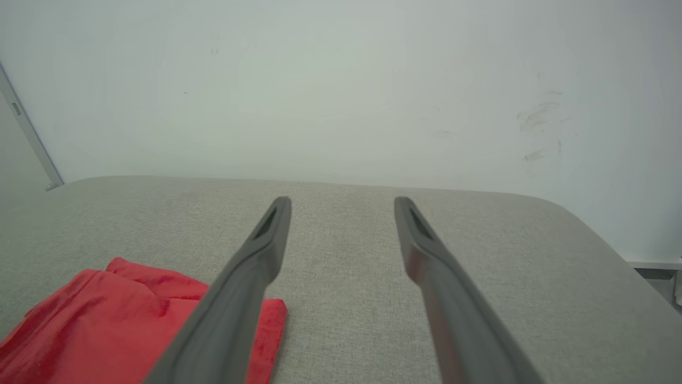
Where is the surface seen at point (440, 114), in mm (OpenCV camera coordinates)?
(230, -164, 592)

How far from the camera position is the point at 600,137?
0.56 m

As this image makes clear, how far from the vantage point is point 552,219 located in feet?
1.36

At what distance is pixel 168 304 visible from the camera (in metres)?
0.25

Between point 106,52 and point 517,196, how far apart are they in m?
1.02

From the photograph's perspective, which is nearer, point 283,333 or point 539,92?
point 283,333

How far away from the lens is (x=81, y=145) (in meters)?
0.80

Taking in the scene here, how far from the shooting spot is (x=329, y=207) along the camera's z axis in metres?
0.43

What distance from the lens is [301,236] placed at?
0.36m

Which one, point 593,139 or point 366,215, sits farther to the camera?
point 593,139

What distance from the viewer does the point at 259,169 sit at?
0.73 meters

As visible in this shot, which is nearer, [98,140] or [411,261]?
[411,261]

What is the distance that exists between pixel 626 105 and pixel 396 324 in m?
0.69

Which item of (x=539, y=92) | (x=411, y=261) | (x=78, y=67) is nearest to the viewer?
(x=411, y=261)

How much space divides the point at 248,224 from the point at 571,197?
75.5 cm

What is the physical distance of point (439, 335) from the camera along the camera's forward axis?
6.5cm

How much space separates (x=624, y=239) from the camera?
2.148 feet

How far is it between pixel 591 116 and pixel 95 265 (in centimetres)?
92.3

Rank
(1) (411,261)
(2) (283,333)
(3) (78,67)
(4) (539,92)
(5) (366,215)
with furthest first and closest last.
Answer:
1. (3) (78,67)
2. (4) (539,92)
3. (5) (366,215)
4. (2) (283,333)
5. (1) (411,261)

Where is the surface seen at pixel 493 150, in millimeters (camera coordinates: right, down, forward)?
(362, -86, 608)

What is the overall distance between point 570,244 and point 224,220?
1.678 feet

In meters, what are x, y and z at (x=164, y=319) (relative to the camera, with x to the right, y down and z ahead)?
(-0.160, 0.122, 0.231)

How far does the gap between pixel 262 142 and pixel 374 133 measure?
0.29m
